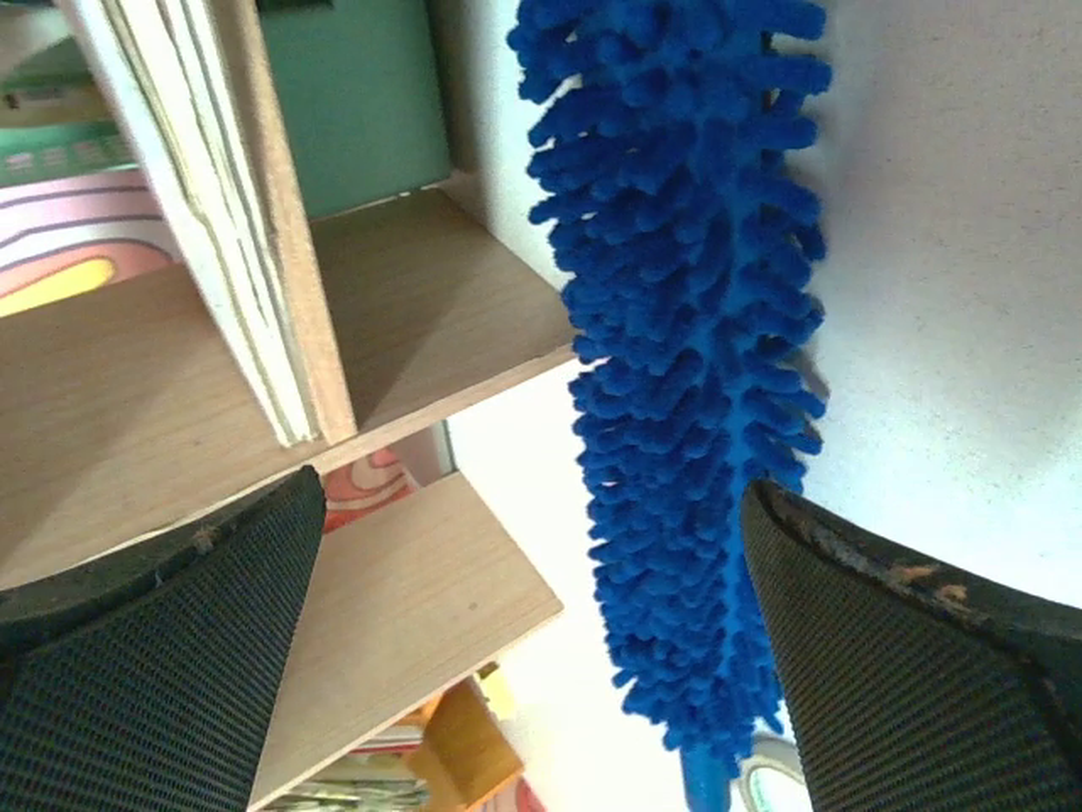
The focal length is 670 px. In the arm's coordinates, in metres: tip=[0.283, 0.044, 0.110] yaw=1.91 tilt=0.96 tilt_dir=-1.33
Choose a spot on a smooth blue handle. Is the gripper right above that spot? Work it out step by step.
Smooth blue handle: at (704, 770)
Where the gripper would land: (806, 343)
Offset right in the picture ≈ 0.039 m, after correcting for the viewing angle (in raw pixels, the point is left of the landing spot)
Offset up in the picture ≈ -0.231 m
Picture right, in the arm's axes = (cos(yaw), sin(yaw)) = (cos(1.91), sin(1.91)) = (-0.333, 0.943)
Picture up, in the arm's axes = (-sin(yaw), cos(yaw)) = (-0.943, -0.333)
Move = offset right × picture right + offset up × picture up = 0.039 × (-0.333, 0.943) + (-0.231) × (-0.943, -0.333) = (0.205, 0.114) m
Goal = tip + move = (0.283, 0.044) + (0.205, 0.114) = (0.488, 0.158) m
Distance to move = √(0.205² + 0.114²) = 0.235 m
Lined up (within 0.02 m)? 0.235 ≥ 0.02, so no
